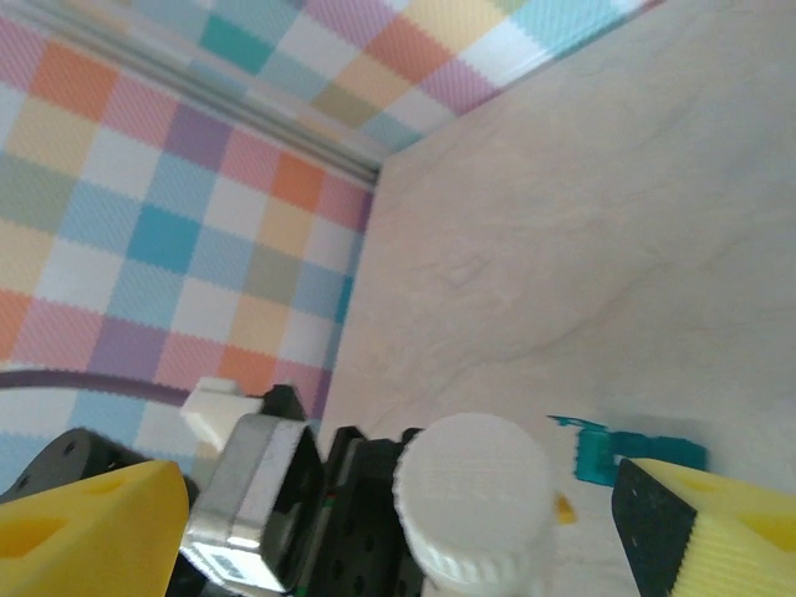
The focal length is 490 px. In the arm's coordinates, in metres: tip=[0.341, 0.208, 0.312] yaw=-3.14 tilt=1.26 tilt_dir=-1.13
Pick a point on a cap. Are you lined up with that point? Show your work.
Cap: pixel (473, 491)
Going straight down, the gripper lands at: (554, 510)
Offset right in the picture ≈ -0.016 m
Offset up in the picture ≈ 0.005 m
Picture right, in the arm's axes = (cos(yaw), sin(yaw)) = (cos(-3.14), sin(-3.14)) = (-1.000, -0.002)
Picture up, in the arm's axes = (-sin(yaw), cos(yaw)) = (0.002, -1.000)
Move = offset right × picture right + offset up × picture up = -0.016 × (-1.000, -0.002) + 0.005 × (0.002, -1.000) = (0.016, -0.005) m
Target = tip + move = (0.341, 0.208) + (0.016, -0.005) = (0.357, 0.203) m
Distance to move = √(0.016² + (-0.005)²) = 0.017 m
Lined up (within 0.02 m)? 0.017 < 0.02, so yes
